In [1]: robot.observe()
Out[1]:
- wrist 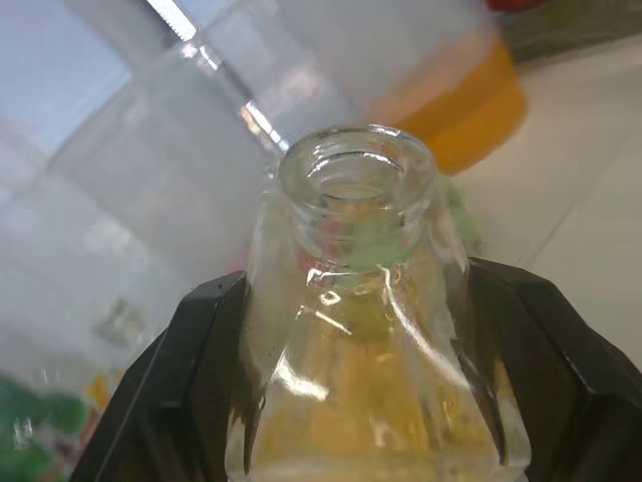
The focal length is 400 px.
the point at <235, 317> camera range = 0.079m.
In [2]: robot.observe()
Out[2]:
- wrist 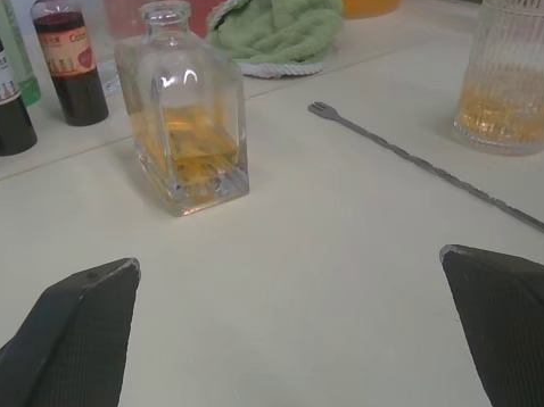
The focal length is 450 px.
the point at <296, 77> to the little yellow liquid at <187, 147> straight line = 0.240m.
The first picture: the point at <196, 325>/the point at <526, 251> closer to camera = The point at <196, 325>.
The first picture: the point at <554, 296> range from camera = 0.072m.
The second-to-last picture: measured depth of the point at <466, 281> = 0.087m.
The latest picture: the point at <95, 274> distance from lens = 0.084m.
